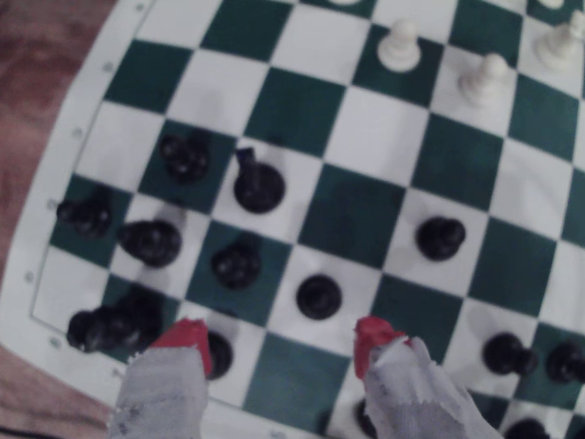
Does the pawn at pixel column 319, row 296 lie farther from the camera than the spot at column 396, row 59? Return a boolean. false
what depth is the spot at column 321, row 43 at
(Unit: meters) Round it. 0.22 m
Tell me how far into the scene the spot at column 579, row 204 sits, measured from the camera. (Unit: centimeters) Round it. 20 cm
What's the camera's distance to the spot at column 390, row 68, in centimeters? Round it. 21 cm
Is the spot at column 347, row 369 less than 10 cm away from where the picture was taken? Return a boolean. false
